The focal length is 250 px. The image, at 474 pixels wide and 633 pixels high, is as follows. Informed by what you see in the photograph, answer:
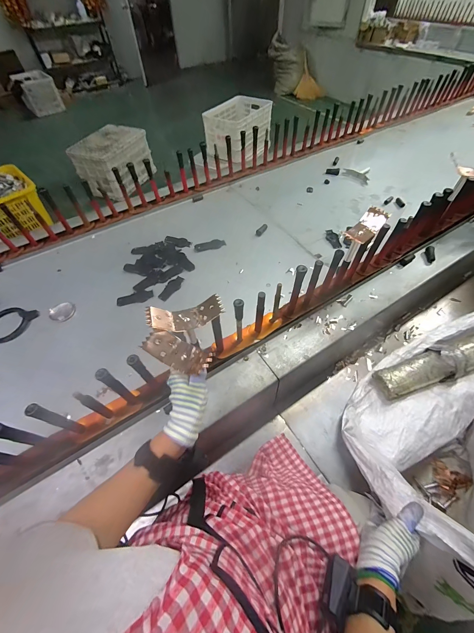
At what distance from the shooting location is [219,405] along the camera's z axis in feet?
1.713

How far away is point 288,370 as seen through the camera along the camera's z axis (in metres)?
0.568

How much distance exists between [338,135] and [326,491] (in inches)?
54.38

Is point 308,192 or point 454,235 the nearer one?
point 454,235

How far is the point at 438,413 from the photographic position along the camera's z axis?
26.12 inches

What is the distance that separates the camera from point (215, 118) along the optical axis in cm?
187.7

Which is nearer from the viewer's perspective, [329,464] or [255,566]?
[255,566]

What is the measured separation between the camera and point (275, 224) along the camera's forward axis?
2.846ft

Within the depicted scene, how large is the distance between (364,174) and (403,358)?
0.747 metres

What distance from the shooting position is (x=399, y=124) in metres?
1.302

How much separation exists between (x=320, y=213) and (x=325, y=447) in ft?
2.426

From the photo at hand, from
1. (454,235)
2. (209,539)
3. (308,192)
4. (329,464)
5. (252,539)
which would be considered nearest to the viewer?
(209,539)

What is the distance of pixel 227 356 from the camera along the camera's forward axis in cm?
56.9

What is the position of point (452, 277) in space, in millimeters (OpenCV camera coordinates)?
(791, -144, 929)

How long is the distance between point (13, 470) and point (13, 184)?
239.1 centimetres

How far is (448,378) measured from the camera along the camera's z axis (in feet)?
2.274

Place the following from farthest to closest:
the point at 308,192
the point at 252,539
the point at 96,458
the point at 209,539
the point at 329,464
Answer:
1. the point at 308,192
2. the point at 329,464
3. the point at 96,458
4. the point at 252,539
5. the point at 209,539

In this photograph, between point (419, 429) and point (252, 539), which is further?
point (419, 429)

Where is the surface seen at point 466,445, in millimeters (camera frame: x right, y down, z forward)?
(976, 547, 1075)

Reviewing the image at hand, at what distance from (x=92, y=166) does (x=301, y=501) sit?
109.02 inches

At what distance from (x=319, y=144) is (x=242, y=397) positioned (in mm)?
1165

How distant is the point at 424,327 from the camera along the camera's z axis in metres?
0.814

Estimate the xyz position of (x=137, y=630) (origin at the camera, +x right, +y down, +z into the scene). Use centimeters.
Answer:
(-6.4, 20.0, 16.2)
